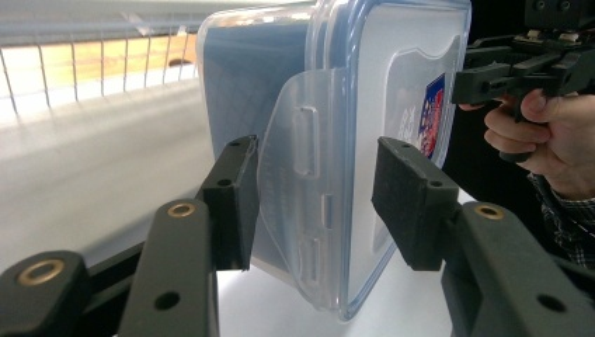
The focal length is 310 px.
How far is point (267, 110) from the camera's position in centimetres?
13.2

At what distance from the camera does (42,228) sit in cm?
22.9

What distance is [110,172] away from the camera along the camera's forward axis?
282 mm

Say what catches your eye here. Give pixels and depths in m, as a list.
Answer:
- container [365,84]: 0.117 m

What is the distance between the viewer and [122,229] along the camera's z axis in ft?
0.836

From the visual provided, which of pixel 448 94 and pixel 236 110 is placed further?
pixel 448 94

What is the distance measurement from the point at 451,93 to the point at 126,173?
29.9cm

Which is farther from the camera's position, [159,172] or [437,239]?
[159,172]

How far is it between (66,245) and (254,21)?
222mm

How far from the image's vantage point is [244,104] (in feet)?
0.458

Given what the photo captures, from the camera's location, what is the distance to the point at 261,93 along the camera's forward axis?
0.424ft

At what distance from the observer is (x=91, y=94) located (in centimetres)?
33.4

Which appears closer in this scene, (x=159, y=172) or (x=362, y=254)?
(x=362, y=254)

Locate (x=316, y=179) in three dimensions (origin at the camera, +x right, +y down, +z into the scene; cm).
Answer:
(0.7, 0.4, 12.1)

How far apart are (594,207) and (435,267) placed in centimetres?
32.2

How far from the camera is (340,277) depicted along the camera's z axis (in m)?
0.143

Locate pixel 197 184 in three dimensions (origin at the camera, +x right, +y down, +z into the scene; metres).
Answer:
(-0.104, 0.016, 0.315)

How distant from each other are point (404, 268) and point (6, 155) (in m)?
0.423
